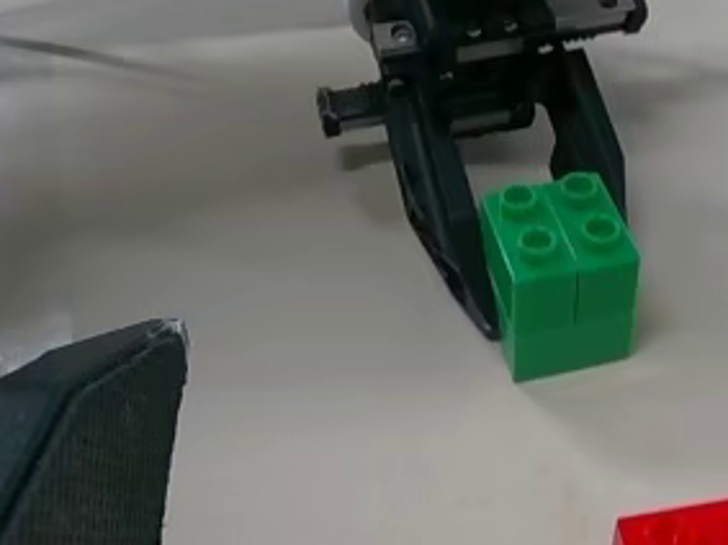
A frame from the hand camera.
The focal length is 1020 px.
Prompt: i need the depth for point column 644, row 410
A. 11.8 cm B. 23.7 cm C. 2.9 cm D. 5.9 cm
Response: B

Prompt: Which of point column 63, row 116 and point column 47, row 327 is the camera farther from?
A. point column 63, row 116 B. point column 47, row 327
Response: A

Prompt: Give the 3D distance separating point column 47, row 327 and point column 55, row 307. I need it in centimeters.
Response: 0.7 cm

Prompt: In this picture, how far from the camera is point column 55, row 307?
A. 118.7 cm B. 13.8 cm C. 28.3 cm D. 58.0 cm
Response: C

Prompt: How far does the camera sit from point column 502, row 219?
A. 23.5 cm B. 8.0 cm C. 40.3 cm D. 13.7 cm
Response: A

Prompt: What depth would a depth sensor at the camera report for point column 291, row 227?
A. 48.1 cm B. 29.5 cm
Response: B

Prompt: dist point column 291, row 227 to point column 402, row 134?
A. 4.5 cm B. 2.5 cm C. 1.4 cm D. 0.8 cm
Response: A

Prompt: How far is it from point column 63, row 116 over to point column 644, row 410?
A. 21.5 cm B. 100.9 cm C. 46.6 cm D. 218.4 cm
Response: A

